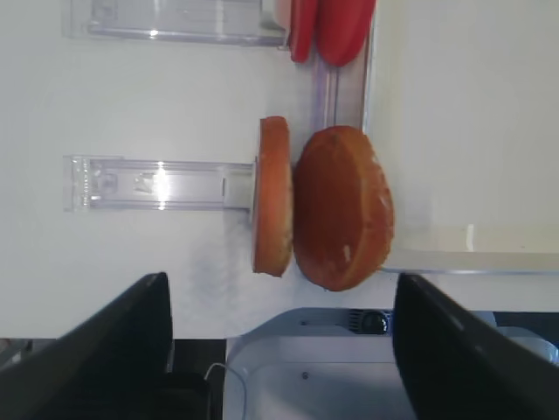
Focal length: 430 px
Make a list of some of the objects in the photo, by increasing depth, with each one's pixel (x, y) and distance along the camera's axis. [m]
1. orange bread bun: [273, 203], 0.207 m
2. orange bread bun: [343, 219], 0.229 m
3. red plastic object: [304, 12], 0.230 m
4. red plastic object: [342, 29], 0.232 m
5. clear plastic holder: [227, 22], 0.294 m
6. clear plastic holder: [91, 182], 0.296 m
7. white tray: [463, 107], 0.312 m
8. white tray: [289, 377], 0.540 m

